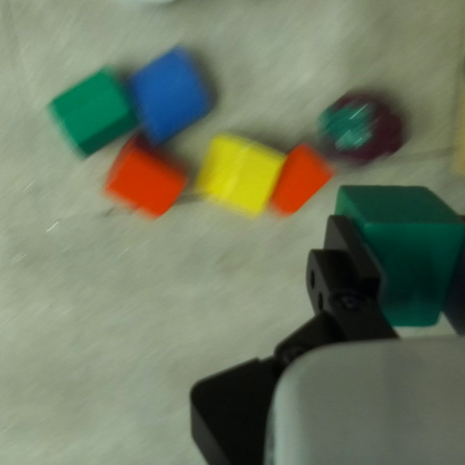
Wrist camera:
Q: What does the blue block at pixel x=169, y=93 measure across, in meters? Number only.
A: 0.046
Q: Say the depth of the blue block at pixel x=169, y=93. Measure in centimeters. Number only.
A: 27.3
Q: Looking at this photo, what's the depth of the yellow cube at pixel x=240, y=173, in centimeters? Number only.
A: 29.6
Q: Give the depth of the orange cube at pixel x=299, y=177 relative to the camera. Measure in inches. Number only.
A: 12.2
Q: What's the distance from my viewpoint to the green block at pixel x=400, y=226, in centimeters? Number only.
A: 14.2
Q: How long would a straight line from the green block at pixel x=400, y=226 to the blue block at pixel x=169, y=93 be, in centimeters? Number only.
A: 17.4
